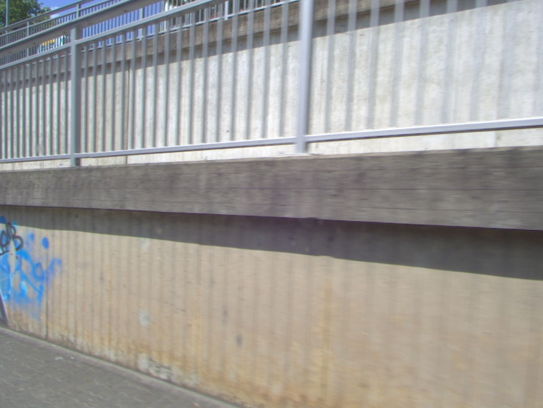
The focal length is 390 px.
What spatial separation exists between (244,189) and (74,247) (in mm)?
2050

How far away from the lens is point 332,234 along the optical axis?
2.20m

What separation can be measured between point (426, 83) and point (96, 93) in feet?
9.17

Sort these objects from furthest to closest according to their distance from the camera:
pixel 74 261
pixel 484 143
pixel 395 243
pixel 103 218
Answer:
1. pixel 484 143
2. pixel 74 261
3. pixel 103 218
4. pixel 395 243

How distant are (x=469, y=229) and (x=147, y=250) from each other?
2289mm

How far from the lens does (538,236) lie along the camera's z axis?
5.31 feet

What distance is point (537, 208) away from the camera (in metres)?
1.61

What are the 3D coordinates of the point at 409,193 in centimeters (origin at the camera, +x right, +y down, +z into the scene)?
(67, -5, 188)

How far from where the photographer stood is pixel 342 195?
6.76ft

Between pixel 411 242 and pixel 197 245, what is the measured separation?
1466mm

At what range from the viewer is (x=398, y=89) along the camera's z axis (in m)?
2.06

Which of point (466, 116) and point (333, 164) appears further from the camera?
point (466, 116)

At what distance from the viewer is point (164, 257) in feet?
9.60

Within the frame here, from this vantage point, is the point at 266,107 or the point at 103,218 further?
the point at 103,218

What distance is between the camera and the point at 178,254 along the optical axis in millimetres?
2856

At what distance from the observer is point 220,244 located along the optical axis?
2.66 metres

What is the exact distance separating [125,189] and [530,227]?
2609 millimetres

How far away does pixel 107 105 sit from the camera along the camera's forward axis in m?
3.44

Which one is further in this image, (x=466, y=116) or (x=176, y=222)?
(x=466, y=116)

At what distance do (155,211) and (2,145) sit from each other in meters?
2.88

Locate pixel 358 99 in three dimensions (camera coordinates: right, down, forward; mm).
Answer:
(494, -571, 2213)

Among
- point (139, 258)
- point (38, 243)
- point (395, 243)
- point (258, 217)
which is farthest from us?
point (38, 243)

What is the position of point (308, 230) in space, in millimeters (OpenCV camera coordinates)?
(220, 147, 2292)
